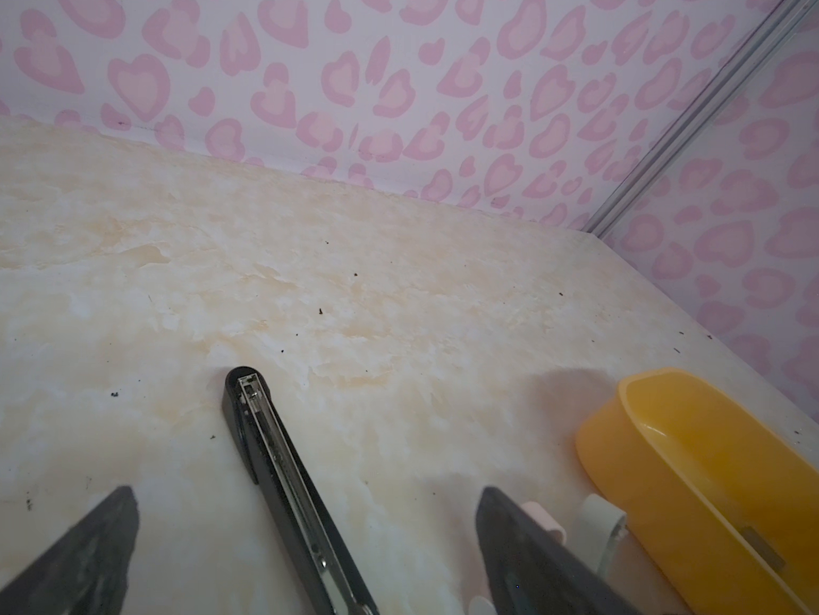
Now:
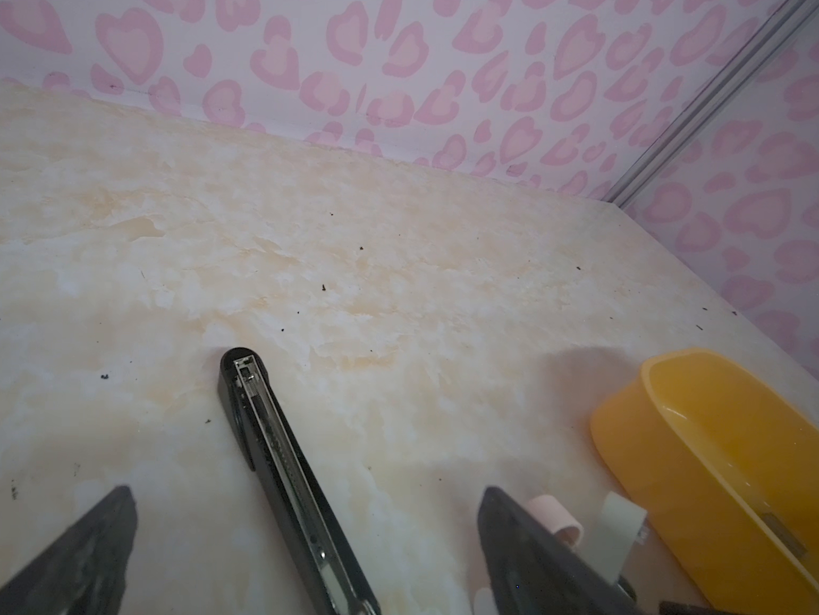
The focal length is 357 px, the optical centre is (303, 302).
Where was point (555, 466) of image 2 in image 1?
[543, 482]
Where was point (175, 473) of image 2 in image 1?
[182, 486]
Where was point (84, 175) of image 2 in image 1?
[94, 205]
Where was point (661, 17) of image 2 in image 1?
[624, 68]
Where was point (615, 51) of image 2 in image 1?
[584, 96]
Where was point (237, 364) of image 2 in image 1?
[242, 382]
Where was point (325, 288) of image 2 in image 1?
[322, 311]
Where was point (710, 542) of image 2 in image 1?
[689, 552]
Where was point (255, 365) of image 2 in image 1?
[258, 383]
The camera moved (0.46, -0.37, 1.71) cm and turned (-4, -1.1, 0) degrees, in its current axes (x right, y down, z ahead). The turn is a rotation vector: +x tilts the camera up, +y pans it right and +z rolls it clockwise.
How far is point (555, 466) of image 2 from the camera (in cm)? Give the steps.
Match in image 1: (543, 482)
Lens distortion: small, but non-square pixels can throw off triangulation
Depth ≈ 27.1 cm
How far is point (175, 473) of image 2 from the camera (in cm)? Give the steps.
Match in image 1: (182, 486)
Lens distortion: small, but non-square pixels can throw off triangulation
Depth ≈ 20.0 cm
